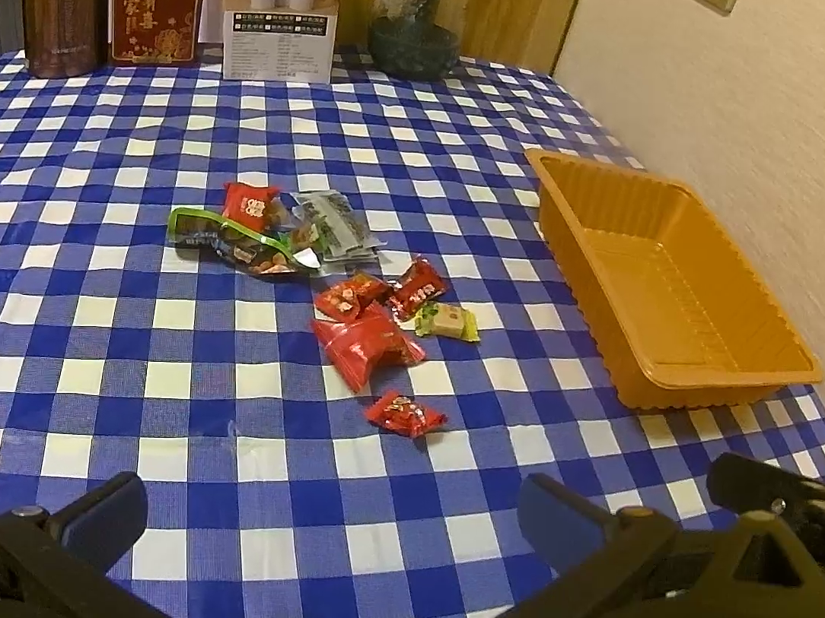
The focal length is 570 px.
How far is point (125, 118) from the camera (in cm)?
55.3
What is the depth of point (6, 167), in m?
0.466
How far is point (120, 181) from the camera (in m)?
0.473
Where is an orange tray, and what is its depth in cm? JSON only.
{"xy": [684, 323], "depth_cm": 45.2}
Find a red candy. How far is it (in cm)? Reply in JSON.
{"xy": [371, 340], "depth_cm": 34.5}
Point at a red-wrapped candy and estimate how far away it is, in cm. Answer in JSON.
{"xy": [393, 412], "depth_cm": 33.3}
